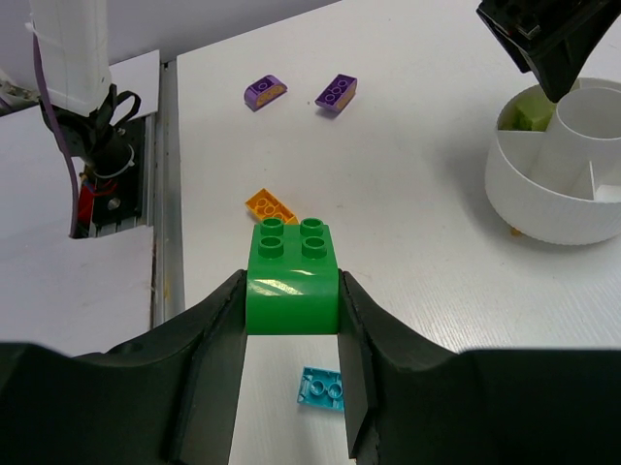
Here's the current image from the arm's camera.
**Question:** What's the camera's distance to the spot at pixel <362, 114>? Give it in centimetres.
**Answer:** 53.5 centimetres

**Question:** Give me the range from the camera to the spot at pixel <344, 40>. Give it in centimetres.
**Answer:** 63.4 centimetres

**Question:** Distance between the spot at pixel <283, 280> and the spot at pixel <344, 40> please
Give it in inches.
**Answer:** 24.2 inches

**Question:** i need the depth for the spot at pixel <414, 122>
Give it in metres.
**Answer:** 0.507 metres

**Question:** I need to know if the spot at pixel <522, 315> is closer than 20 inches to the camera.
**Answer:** yep

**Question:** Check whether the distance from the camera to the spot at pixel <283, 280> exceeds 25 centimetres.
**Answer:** nope

